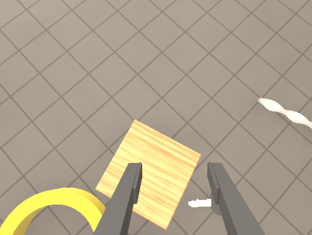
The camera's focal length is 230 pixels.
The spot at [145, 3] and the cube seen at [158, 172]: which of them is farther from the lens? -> the spot at [145, 3]
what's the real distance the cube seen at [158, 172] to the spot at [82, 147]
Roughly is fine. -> 10 centimeters
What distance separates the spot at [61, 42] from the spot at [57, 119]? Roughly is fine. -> 9 centimeters
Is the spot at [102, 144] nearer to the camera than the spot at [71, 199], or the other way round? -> the spot at [71, 199]
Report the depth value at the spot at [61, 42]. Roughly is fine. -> 28 centimeters
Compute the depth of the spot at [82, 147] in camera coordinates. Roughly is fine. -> 25 centimeters
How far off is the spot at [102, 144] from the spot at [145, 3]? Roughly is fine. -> 18 centimeters
